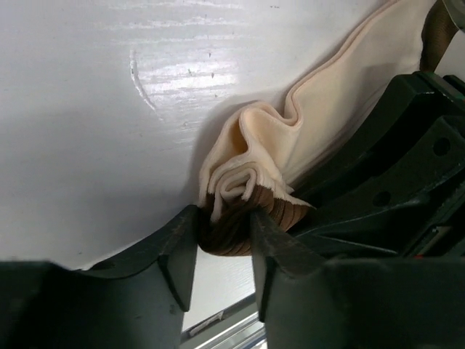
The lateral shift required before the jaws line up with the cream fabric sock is 20 millimeters to the right.
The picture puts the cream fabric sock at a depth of 139 millimeters.
